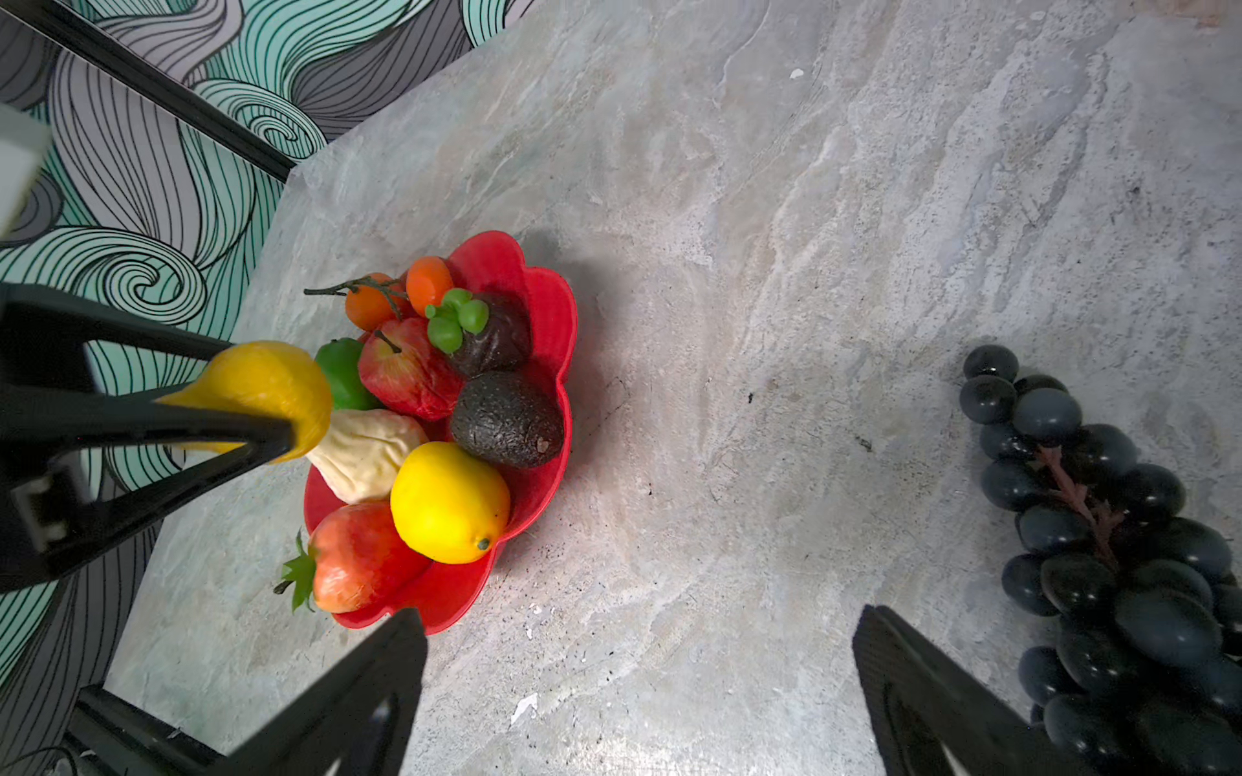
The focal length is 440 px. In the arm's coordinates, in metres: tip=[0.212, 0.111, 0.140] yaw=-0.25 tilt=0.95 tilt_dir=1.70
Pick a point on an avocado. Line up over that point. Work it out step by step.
Avocado: at (506, 424)
Going straight down, the gripper lands at: (765, 598)
Error right in the image ≈ -0.123 m
Error up in the image ≈ 0.084 m
Image right, in the arm's axes = (cos(yaw), sin(yaw)) = (cos(-0.25), sin(-0.25)) = (0.969, -0.247)
Image up, in the arm's axes = (-sin(yaw), cos(yaw)) = (0.247, 0.969)
Move = error right * image right + error up * image up = -0.123 * (0.969, -0.247) + 0.084 * (0.247, 0.969) = (-0.098, 0.112) m
Goal = tip + move = (0.212, 0.111) + (-0.098, 0.112) = (0.114, 0.223) m
Length of the move = sqrt((-0.098)^2 + 0.112^2) = 0.149 m
Lined up already (within 0.02 m)? 0.149 >= 0.02, so no
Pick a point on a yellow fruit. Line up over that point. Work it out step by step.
Yellow fruit: at (450, 494)
Going straight down, the gripper lands at: (765, 598)
Error right in the image ≈ -0.155 m
Error up in the image ≈ 0.049 m
Image right, in the arm's axes = (cos(yaw), sin(yaw)) = (cos(-0.25), sin(-0.25)) = (0.969, -0.247)
Image up, in the arm's axes = (-sin(yaw), cos(yaw)) = (0.247, 0.969)
Move = error right * image right + error up * image up = -0.155 * (0.969, -0.247) + 0.049 * (0.247, 0.969) = (-0.138, 0.086) m
Goal = tip + move = (0.212, 0.111) + (-0.138, 0.086) = (0.074, 0.197) m
Length of the move = sqrt((-0.138)^2 + 0.086^2) = 0.163 m
Lined up already (within 0.02 m)? 0.163 >= 0.02, so no
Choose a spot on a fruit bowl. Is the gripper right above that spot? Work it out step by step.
Fruit bowl: at (442, 588)
Going straight down, the gripper lands at: (765, 598)
Error right in the image ≈ -0.179 m
Error up in the image ≈ 0.004 m
Image right, in the arm's axes = (cos(yaw), sin(yaw)) = (cos(-0.25), sin(-0.25)) = (0.969, -0.247)
Image up, in the arm's axes = (-sin(yaw), cos(yaw)) = (0.247, 0.969)
Move = error right * image right + error up * image up = -0.179 * (0.969, -0.247) + 0.004 * (0.247, 0.969) = (-0.172, 0.048) m
Goal = tip + move = (0.212, 0.111) + (-0.172, 0.048) = (0.040, 0.159) m
Length of the move = sqrt((-0.172)^2 + 0.048^2) = 0.179 m
Lined up (within 0.02 m)? 0.179 >= 0.02, so no
